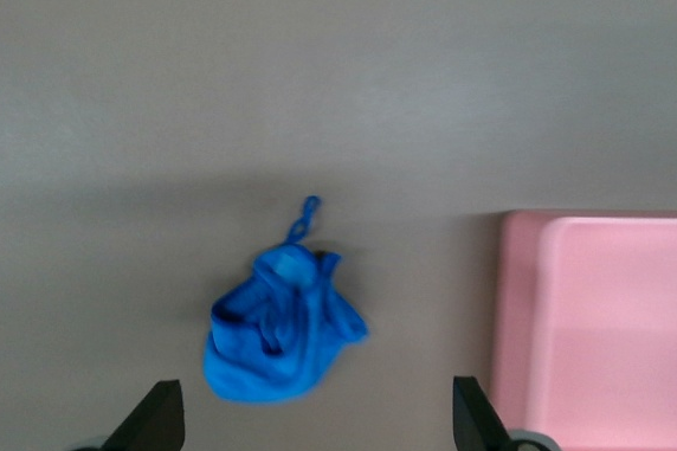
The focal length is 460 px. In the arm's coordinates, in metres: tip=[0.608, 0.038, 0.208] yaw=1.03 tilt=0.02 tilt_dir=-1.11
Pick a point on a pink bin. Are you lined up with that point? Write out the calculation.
Pink bin: at (610, 360)
Where the gripper would land: (335, 260)
Offset right in the image ≈ 0.231 m
Offset up in the image ≈ -0.091 m
Image right, in the arm's axes = (cos(yaw), sin(yaw)) = (cos(1.03), sin(1.03)) = (0.515, 0.857)
Image up, in the arm's axes = (-sin(yaw), cos(yaw)) = (-0.857, 0.515)
Move = offset right · image right + offset up · image up = 0.231 · (0.515, 0.857) + (-0.091) · (-0.857, 0.515) = (0.197, 0.151) m
Target = tip + move = (0.608, 0.038) + (0.197, 0.151) = (0.805, 0.189) m
Length of the move = √(0.197² + 0.151²) = 0.248 m
Lined up (within 0.02 m)? 0.248 ≥ 0.02, so no
